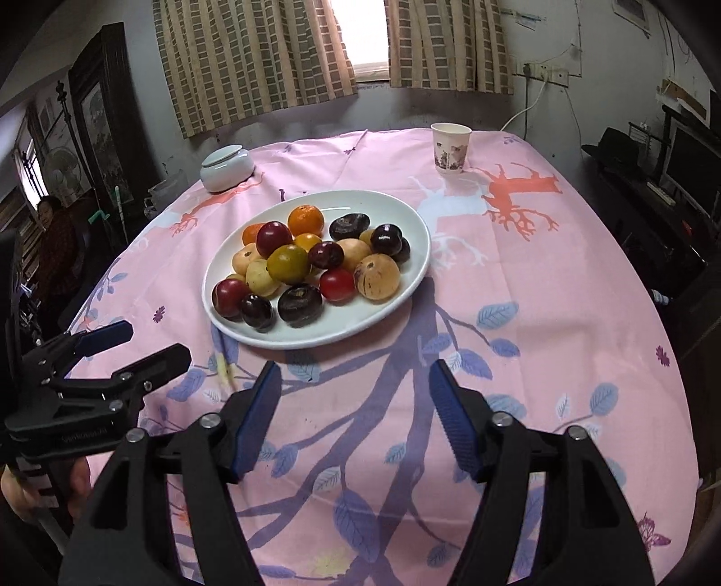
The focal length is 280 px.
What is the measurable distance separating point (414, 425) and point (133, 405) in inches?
6.88

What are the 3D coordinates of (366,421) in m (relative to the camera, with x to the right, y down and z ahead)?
(0.007, 0.093, 0.190)

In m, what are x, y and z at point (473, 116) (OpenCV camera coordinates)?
(0.487, -0.748, 0.910)

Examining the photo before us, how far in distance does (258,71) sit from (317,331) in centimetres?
116.0

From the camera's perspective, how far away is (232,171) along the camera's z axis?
54.8 cm

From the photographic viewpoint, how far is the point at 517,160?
0.43 metres

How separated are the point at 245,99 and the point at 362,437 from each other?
1382 mm

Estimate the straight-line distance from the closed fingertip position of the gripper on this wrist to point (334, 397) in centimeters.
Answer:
9.2

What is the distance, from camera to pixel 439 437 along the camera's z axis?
0.558 feet

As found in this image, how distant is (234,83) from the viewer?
0.91 m

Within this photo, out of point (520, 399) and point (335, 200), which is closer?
point (520, 399)

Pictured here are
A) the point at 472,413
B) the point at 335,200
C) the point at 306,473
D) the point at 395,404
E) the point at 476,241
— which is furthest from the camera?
the point at 335,200

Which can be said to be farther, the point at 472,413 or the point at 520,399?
the point at 520,399

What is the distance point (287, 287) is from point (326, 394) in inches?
5.12

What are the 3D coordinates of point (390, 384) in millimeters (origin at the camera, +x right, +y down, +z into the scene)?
(26, 70, 206)

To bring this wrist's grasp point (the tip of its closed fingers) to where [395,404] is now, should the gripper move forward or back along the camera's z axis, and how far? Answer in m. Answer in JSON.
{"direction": "forward", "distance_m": 0.066}

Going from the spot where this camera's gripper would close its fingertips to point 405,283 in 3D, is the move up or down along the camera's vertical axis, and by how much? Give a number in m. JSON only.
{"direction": "up", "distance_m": 0.047}

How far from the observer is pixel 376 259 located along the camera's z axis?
24.7cm

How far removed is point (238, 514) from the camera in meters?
0.14

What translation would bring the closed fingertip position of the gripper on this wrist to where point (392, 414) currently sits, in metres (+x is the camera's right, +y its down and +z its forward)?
(0.025, 0.052, 0.060)

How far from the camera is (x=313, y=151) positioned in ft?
2.03

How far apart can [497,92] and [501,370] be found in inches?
41.06

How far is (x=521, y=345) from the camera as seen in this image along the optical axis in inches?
8.05

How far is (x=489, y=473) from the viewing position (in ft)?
0.20

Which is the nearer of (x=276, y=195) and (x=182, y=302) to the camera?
(x=182, y=302)

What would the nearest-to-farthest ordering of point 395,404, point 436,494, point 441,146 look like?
point 436,494, point 395,404, point 441,146

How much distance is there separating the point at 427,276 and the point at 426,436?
16.2 centimetres
